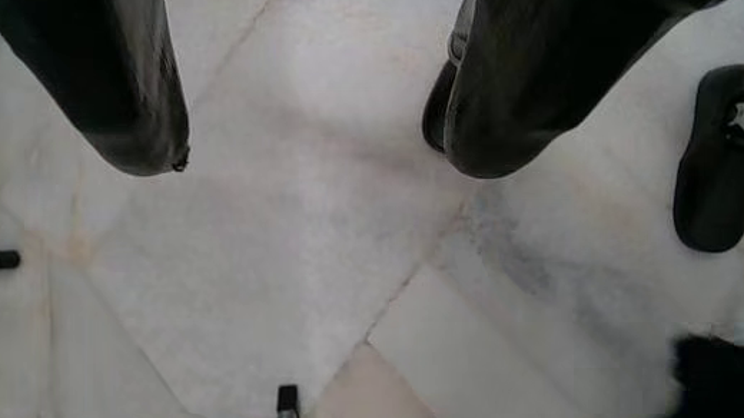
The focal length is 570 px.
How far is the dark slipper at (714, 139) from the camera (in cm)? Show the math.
Real size ≈ 18.4 cm
Opposite edges: (714, 69), (714, 252)
Size in the image = 252 − 69 = 183 px
Distance from the camera = focal length × real size ÷ size in the image = 570 × 18.4 ÷ 183 = 57.3 cm
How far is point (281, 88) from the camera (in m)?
0.630
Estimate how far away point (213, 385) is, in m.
0.640
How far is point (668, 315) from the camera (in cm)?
55.9
